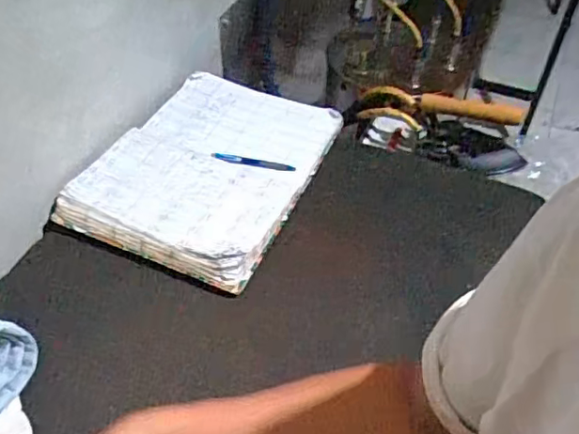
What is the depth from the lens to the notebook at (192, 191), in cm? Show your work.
Opposite edges: (69, 181), (262, 258)
Real span across the line of sight ≈ 33.3 cm
Span in pixels = √((262 − 69)² + (258 − 181)²) = 208 px
Focal length ≈ 580 px
Depth = focal length × real span ÷ span in pixels = 580 × 33.3 ÷ 208 = 92.9 cm
